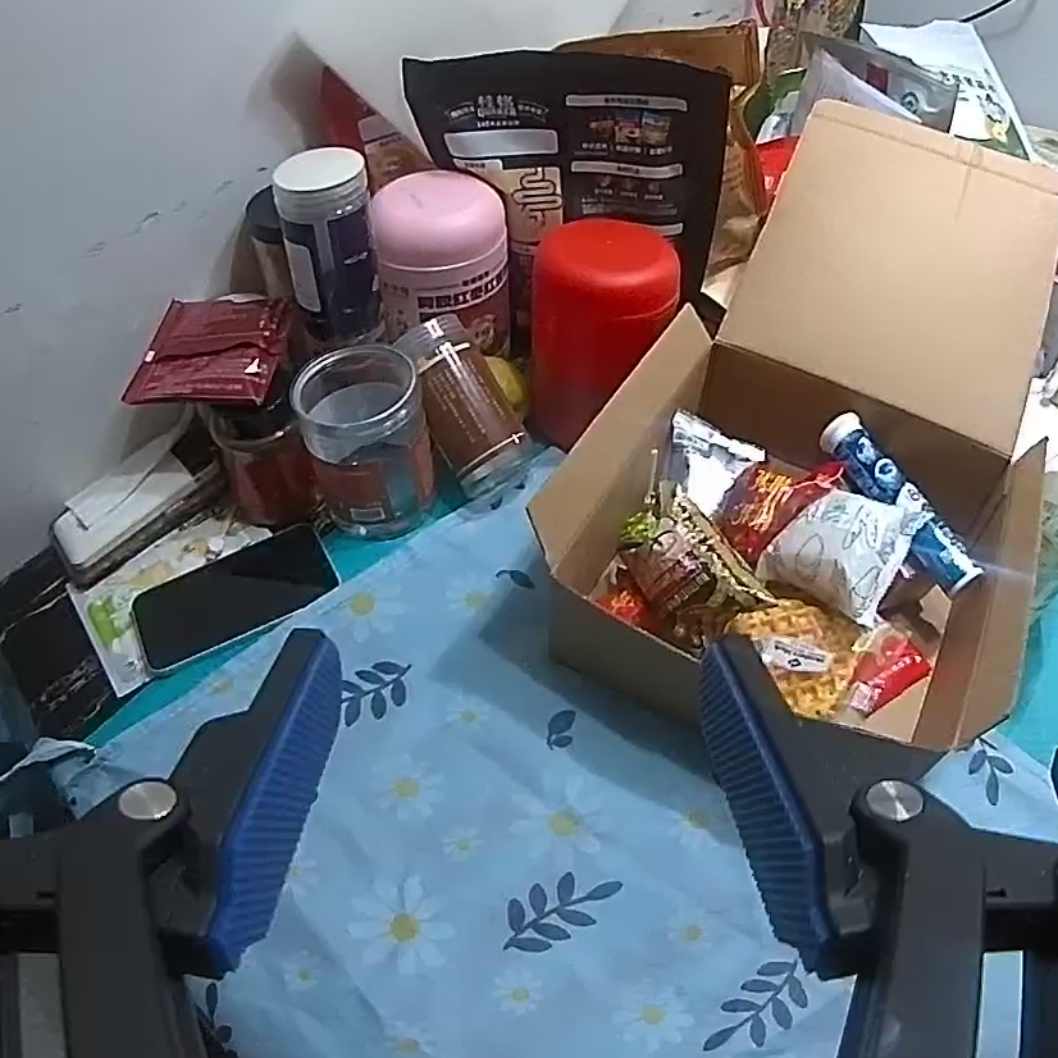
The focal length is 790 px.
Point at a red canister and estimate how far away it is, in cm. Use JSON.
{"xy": [603, 300], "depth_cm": 49.3}
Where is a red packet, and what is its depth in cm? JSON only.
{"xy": [211, 352], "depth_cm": 50.1}
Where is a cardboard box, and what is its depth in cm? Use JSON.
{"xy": [895, 282], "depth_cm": 51.2}
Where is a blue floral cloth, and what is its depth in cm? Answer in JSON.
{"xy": [518, 994], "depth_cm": 32.4}
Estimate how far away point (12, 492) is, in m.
0.503
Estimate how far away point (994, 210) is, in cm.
50.2
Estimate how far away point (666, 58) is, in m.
0.504
